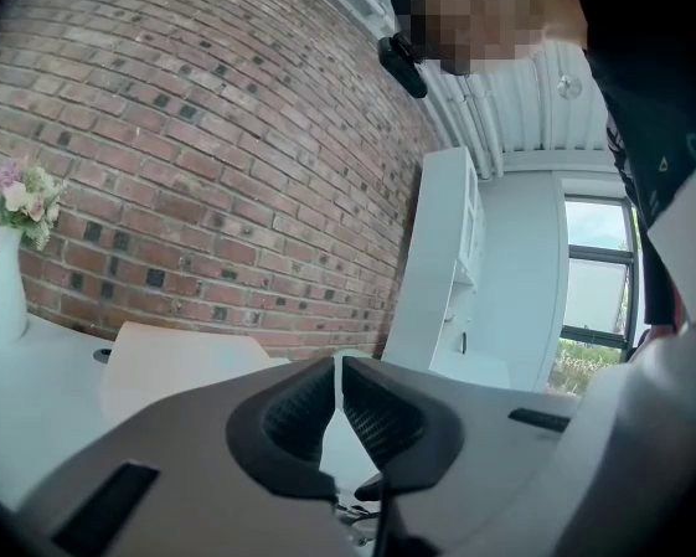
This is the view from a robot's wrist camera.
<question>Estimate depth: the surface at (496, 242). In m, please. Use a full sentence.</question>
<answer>The camera is separated from the surface at (496, 242) by 1.638 meters.</answer>
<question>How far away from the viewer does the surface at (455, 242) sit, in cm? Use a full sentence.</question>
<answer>Relative to the camera, the surface at (455, 242) sits at a depth of 83.4 centimeters.</answer>
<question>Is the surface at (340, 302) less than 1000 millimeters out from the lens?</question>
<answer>yep</answer>
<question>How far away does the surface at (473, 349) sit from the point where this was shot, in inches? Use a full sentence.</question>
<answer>In this image, the depth of the surface at (473, 349) is roughly 62.3 inches.</answer>
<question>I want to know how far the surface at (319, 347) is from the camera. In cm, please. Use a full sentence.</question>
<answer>The surface at (319, 347) sits 73.4 centimeters from the camera.</answer>
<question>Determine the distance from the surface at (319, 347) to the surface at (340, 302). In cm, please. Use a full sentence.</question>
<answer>The distance of the surface at (319, 347) from the surface at (340, 302) is about 20.6 centimeters.</answer>
